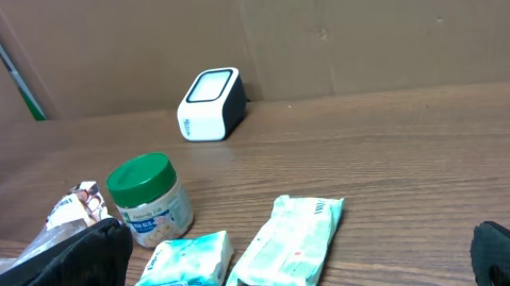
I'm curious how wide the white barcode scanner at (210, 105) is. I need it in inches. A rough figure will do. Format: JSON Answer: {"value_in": 5}
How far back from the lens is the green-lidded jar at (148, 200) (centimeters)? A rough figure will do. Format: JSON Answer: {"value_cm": 35}
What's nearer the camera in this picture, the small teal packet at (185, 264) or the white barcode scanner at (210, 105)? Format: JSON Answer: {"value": "small teal packet"}
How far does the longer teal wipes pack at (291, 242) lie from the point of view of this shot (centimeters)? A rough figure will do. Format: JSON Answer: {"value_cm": 31}
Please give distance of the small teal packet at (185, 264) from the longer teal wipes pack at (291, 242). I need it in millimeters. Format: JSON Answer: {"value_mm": 95}
